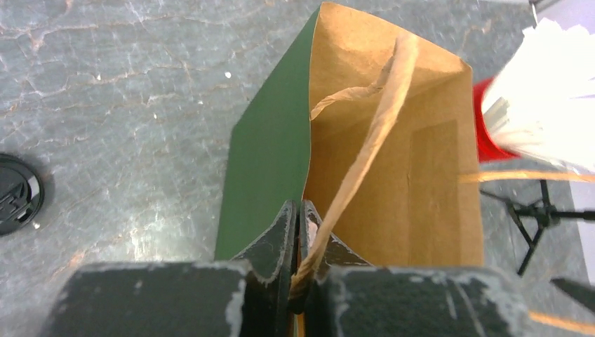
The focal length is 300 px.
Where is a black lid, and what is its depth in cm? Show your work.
Position in the image: (21, 186)
Edge pixels: (22, 161), (22, 226)
Size in the image = 226 − 161 = 65 px
True size ≈ 7.2 cm
Distance from the camera = focal length × true size / size in the image = 300 × 7.2 / 65 = 33.2 cm
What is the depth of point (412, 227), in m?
0.225
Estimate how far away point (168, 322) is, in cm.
3.0
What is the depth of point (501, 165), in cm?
54.6
